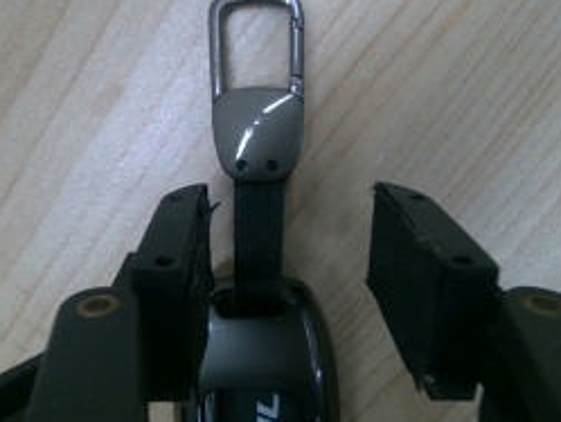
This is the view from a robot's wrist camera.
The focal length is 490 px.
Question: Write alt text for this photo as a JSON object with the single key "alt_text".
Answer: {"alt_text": "A dark key fob with a strap and metal clip lying on a wood-grain surface, between the open black jaws of a gripper."}

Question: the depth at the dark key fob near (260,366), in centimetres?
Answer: Roughly 9.8 centimeters

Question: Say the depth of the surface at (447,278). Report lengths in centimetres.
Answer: Roughly 7.2 centimeters

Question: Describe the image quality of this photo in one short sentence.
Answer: The photo is somewhat dim and soft, with low resolution and little detail in the dark areas.

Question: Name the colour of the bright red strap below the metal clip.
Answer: It's black, not red.

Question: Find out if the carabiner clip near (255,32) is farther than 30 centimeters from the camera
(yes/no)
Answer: No

